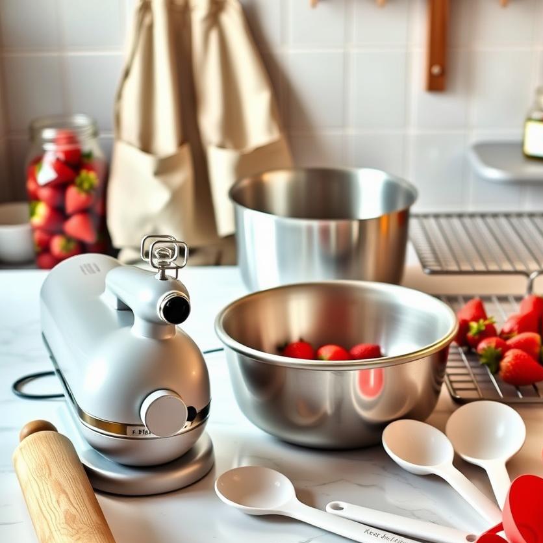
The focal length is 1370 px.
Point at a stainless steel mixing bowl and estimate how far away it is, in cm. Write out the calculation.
Location: (335, 383)
Opposite edges: (229, 365), (447, 353)
Apparent size = sqrt((447 - 229)^2 + (365 - 353)^2) = 218 px
Real size: about 20.2 cm
Depth = focal length * real size / apparent size = 1370 * 20.2 / 218 = 126.9 cm
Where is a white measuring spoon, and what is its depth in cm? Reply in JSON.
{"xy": [286, 503], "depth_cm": 118.4}
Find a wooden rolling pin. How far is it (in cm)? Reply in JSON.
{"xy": [71, 530], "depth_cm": 107.6}
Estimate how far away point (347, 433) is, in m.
1.263
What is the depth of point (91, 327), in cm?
121.6
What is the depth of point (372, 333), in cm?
141.8
